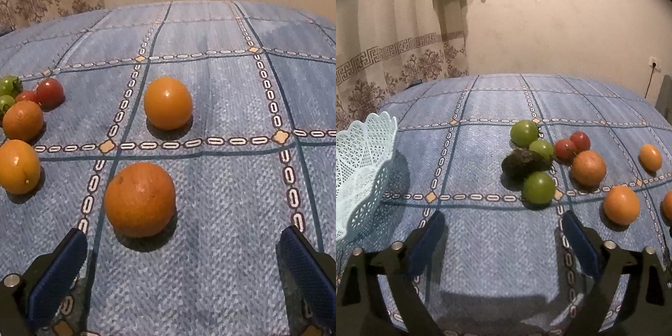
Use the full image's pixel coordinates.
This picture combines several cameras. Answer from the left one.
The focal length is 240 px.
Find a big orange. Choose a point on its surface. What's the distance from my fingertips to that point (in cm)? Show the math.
Where the fingertips would meet: at (184, 227), depth ≈ 12.9 cm
Big orange: at (140, 200), depth ≈ 10.8 cm
Ahead = object depth − fingertip depth = 10.8 − 12.9 = -2.1 cm
Right of the fingertips ≈ -2.1 cm
Down from the fingertips ≈ -1.9 cm
Distance = √(ahead² + right² + down²) = √((-2.1)² + (-2.1)² + (-1.9)²) = 3.5 cm
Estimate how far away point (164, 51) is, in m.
0.26
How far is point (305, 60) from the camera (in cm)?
22.7
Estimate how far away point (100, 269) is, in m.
0.12
